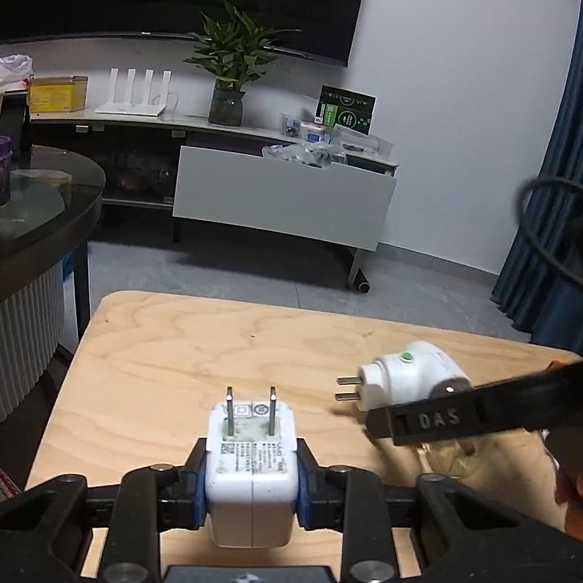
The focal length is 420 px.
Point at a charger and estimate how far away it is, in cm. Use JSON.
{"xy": [251, 478], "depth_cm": 11.9}
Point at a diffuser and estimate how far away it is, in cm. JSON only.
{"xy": [413, 383], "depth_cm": 23.6}
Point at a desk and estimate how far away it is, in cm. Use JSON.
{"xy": [196, 352], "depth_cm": 29.8}
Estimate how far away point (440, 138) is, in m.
1.34
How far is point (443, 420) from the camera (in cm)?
16.4
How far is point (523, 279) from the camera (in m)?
1.38
